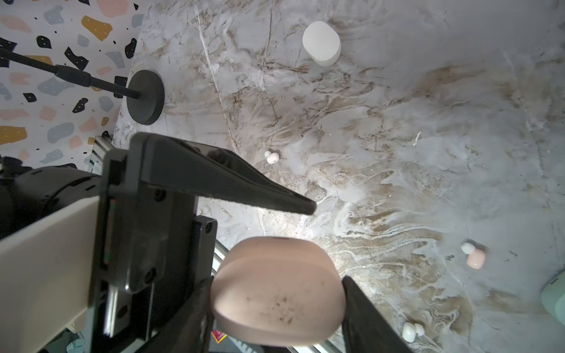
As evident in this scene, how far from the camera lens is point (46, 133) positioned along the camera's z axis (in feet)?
1.559

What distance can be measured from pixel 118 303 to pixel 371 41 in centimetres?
36.0

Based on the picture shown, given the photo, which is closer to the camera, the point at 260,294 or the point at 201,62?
the point at 260,294

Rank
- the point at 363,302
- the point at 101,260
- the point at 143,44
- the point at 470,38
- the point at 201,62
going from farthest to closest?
the point at 143,44, the point at 201,62, the point at 470,38, the point at 101,260, the point at 363,302

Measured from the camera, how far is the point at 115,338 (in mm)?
104

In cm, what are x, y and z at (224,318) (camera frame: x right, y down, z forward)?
(-2.2, 5.6, 8.2)

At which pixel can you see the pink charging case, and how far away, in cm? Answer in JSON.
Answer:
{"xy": [277, 302], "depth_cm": 8.0}

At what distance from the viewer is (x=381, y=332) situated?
6.2 cm

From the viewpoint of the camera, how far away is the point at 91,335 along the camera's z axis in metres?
0.097

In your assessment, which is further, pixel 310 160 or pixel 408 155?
pixel 310 160

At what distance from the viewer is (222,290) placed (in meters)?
0.082

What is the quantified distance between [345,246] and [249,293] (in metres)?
0.249

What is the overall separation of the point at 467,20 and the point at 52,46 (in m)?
0.738

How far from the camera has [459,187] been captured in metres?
0.240

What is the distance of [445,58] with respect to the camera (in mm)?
242

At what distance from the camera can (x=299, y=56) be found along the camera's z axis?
1.035ft

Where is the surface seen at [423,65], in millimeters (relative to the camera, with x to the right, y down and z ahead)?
(185, -131, 251)

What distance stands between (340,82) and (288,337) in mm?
297
